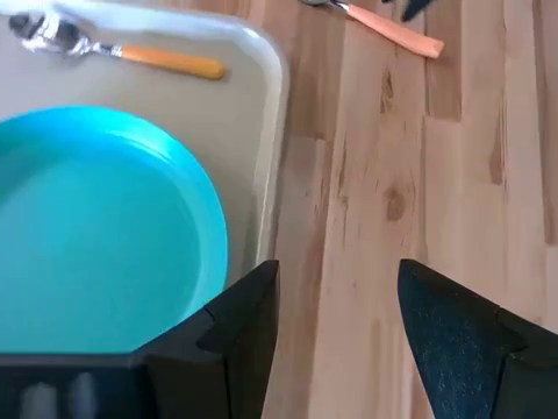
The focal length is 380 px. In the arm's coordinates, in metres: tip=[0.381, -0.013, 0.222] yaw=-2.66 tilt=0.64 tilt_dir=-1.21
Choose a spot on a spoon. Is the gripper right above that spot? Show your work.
Spoon: at (47, 33)
Where the gripper would land: (298, 309)
Offset right in the picture: about -0.233 m
Offset up in the picture: about 0.243 m
Picture right, in the arm's axes = (cos(yaw), sin(yaw)) = (cos(-2.66), sin(-2.66)) = (-0.886, -0.463)
Picture up, in the arm's axes = (-sin(yaw), cos(yaw)) = (0.463, -0.886)
Move = offset right * picture right + offset up * picture up = -0.233 * (-0.886, -0.463) + 0.243 * (0.463, -0.886) = (0.319, -0.107) m
Target = tip + move = (0.381, -0.013) + (0.319, -0.107) = (0.700, -0.120) m
Distance to move = sqrt(0.319^2 + (-0.107)^2) = 0.336 m
Lined up (within 0.02 m)? 0.336 >= 0.02, so no
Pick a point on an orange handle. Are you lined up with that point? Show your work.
Orange handle: at (197, 65)
Where the gripper would land: (298, 309)
Offset right in the picture: about -0.101 m
Offset up in the picture: about 0.229 m
Picture right, in the arm's axes = (cos(yaw), sin(yaw)) = (cos(-2.66), sin(-2.66)) = (-0.886, -0.463)
Picture up, in the arm's axes = (-sin(yaw), cos(yaw)) = (0.463, -0.886)
Move = offset right * picture right + offset up * picture up = -0.101 * (-0.886, -0.463) + 0.229 * (0.463, -0.886) = (0.196, -0.156) m
Target = tip + move = (0.381, -0.013) + (0.196, -0.156) = (0.577, -0.169) m
Distance to move = sqrt(0.196^2 + (-0.156)^2) = 0.251 m
Lined up (within 0.02 m)? 0.251 >= 0.02, so no
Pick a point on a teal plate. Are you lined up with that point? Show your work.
Teal plate: at (80, 228)
Where the gripper would land: (298, 309)
Offset right in the picture: about -0.186 m
Offset up in the picture: about 0.066 m
Picture right, in the arm's axes = (cos(yaw), sin(yaw)) = (cos(-2.66), sin(-2.66)) = (-0.886, -0.463)
Picture up, in the arm's axes = (-sin(yaw), cos(yaw)) = (0.463, -0.886)
Move = offset right * picture right + offset up * picture up = -0.186 * (-0.886, -0.463) + 0.066 * (0.463, -0.886) = (0.195, 0.028) m
Target = tip + move = (0.381, -0.013) + (0.195, 0.028) = (0.576, 0.015) m
Distance to move = sqrt(0.195^2 + 0.028^2) = 0.197 m
Lined up (within 0.02 m)? 0.197 >= 0.02, so no
